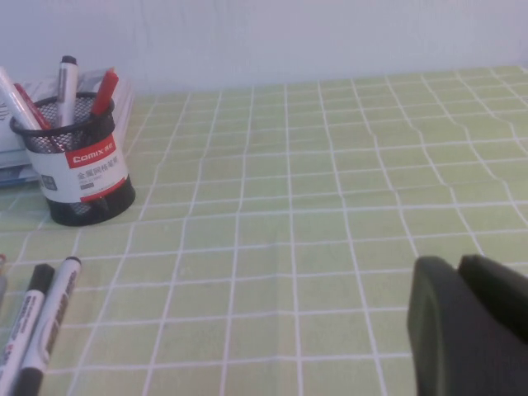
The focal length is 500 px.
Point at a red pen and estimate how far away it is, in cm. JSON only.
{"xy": [104, 90], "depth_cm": 46.3}
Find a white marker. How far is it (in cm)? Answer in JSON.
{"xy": [65, 77], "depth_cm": 47.1}
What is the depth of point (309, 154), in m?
0.553
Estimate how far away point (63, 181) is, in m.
0.451
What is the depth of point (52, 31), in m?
0.726
